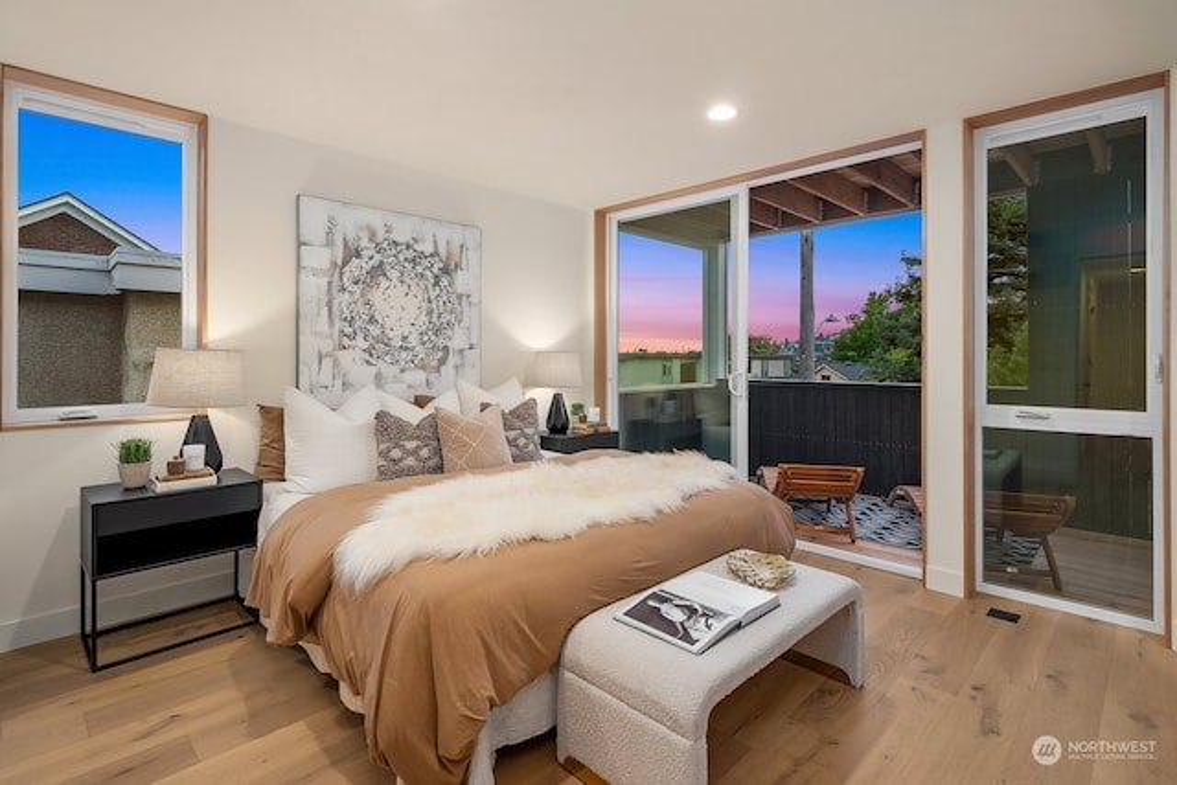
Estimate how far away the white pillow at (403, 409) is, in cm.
329.7
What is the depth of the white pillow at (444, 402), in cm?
360.0
